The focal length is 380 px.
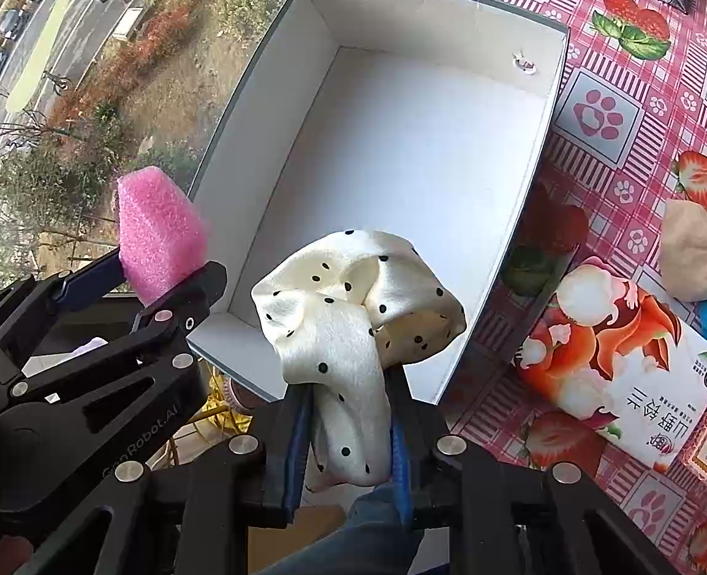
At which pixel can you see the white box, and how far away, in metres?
[416,153], 0.287 metres

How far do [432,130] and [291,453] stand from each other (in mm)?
273

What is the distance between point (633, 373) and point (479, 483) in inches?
7.23

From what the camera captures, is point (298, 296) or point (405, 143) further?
point (405, 143)

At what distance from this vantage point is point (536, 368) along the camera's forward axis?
0.665 ft

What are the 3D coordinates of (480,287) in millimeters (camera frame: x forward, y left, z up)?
(272, -95, 0)

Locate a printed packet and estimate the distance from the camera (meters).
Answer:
(627, 352), 0.182 meters

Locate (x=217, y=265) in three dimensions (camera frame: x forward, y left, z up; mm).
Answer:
(165, 62, 10)

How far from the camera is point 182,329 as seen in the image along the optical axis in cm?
13.3

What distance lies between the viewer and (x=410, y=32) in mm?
252

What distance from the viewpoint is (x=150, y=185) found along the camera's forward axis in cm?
13.2

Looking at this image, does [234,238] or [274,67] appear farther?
[234,238]

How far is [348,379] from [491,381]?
217 mm

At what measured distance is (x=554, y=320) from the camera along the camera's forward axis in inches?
7.84

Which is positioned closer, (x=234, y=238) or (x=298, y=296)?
(x=298, y=296)

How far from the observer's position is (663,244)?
0.658ft

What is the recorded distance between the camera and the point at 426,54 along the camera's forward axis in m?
0.274

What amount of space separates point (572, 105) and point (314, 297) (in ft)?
0.939

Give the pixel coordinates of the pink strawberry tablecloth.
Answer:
[651, 65]

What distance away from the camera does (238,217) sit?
296 millimetres

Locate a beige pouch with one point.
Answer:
[700,249]
